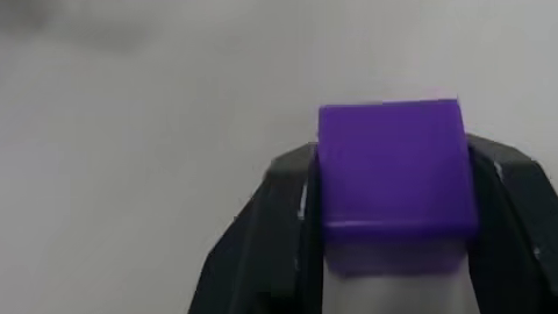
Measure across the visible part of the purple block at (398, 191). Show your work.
Actual size: about 3.6 cm
Opposite edges: (393, 101), (403, 274)
Size in the image = sqrt((403 - 393)^2 + (274 - 101)^2) = 173 px
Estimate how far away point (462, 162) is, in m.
0.08
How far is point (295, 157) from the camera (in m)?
0.08
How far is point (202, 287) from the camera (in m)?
0.06
